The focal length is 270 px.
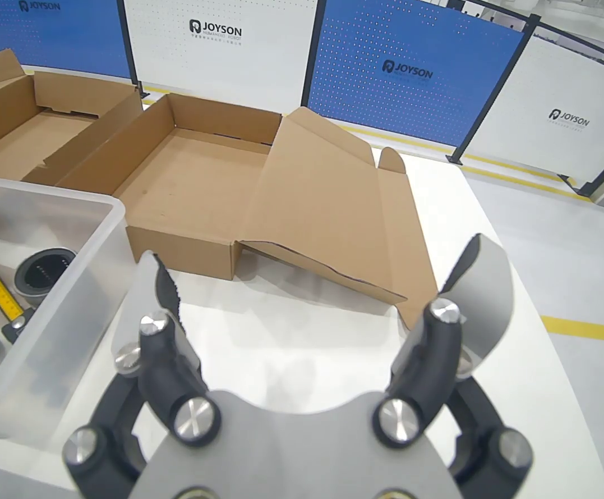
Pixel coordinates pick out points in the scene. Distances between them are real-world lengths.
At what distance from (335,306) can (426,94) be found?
243.5cm

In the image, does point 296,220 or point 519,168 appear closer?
point 296,220

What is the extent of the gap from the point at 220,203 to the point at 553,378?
47.9 cm

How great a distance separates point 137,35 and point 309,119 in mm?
2515

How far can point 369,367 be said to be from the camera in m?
0.28

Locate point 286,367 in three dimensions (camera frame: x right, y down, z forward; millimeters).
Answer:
(-15, 116, 267)

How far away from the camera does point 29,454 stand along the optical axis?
18.7cm

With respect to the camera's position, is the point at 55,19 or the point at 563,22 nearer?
the point at 55,19

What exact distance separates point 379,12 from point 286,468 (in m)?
2.47

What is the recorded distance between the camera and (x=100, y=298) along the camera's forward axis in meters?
0.25

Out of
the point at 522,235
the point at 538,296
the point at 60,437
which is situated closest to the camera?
the point at 60,437

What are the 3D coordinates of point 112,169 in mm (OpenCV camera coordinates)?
(-264, -111, 361)

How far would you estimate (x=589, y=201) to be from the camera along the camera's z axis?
2.35 m

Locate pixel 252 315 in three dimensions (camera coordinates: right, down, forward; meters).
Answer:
(-0.054, 0.072, 0.295)

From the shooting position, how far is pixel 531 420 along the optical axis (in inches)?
10.50

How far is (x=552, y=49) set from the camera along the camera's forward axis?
1718 millimetres

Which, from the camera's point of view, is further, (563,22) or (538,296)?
(563,22)

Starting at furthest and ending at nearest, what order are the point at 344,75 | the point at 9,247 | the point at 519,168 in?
1. the point at 519,168
2. the point at 344,75
3. the point at 9,247

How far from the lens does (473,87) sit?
2003mm

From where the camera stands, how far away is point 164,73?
7.254 feet

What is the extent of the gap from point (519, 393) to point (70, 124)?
0.79 meters

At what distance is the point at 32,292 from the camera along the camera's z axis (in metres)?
0.20

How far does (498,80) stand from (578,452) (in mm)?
2580
